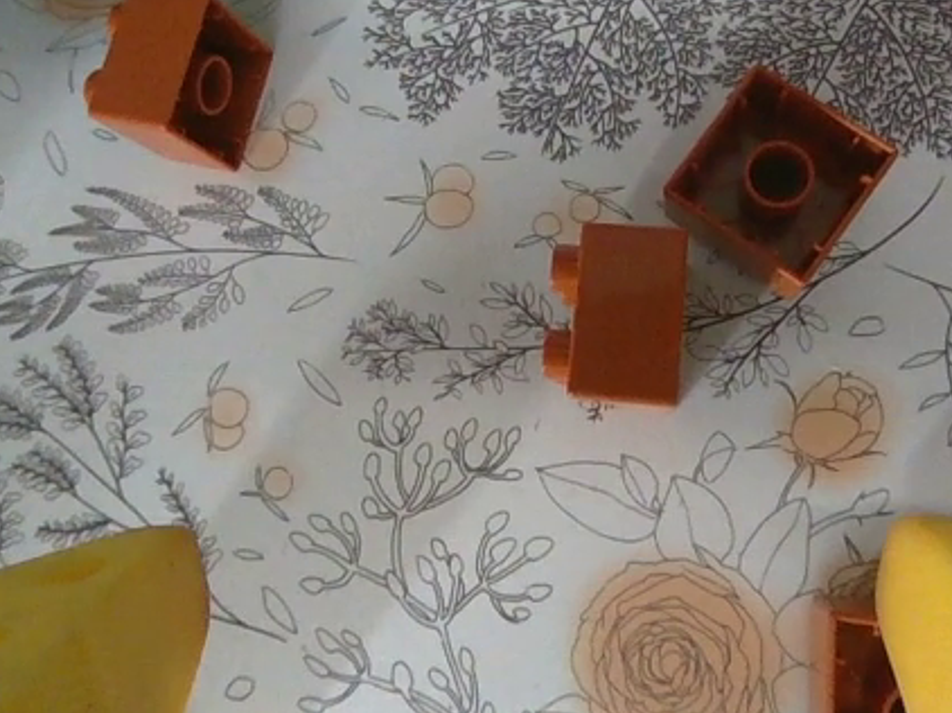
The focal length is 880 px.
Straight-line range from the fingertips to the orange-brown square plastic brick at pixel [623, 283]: 7.0 centimeters.
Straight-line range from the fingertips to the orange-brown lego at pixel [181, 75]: 13.2 centimeters.
